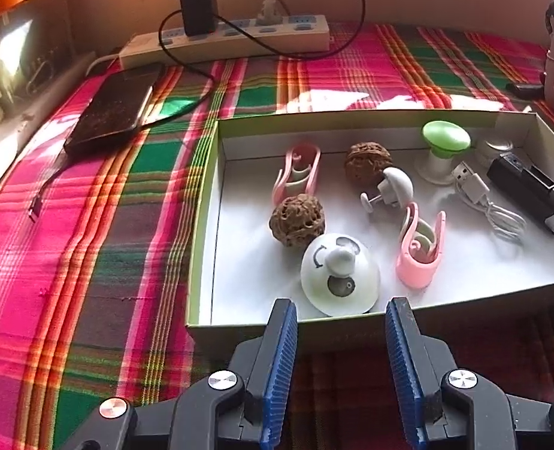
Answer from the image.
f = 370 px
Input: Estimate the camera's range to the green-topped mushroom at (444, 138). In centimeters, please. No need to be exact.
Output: I'd estimate 21 cm.
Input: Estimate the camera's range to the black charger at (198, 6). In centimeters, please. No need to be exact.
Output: I'd estimate 37 cm.
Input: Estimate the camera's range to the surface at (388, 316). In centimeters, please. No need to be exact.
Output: I'd estimate 11 cm.
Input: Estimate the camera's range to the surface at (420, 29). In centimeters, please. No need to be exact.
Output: I'd estimate 45 cm.
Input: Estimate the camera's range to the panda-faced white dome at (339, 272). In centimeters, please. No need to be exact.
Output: I'd estimate 17 cm.
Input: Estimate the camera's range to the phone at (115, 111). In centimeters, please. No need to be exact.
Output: I'd estimate 31 cm.
